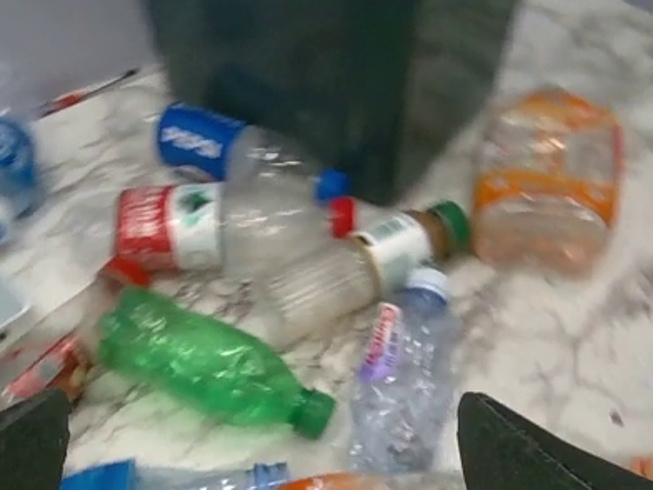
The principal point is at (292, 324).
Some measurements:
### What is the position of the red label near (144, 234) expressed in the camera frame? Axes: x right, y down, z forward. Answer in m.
(-0.111, -0.068, 0.491)

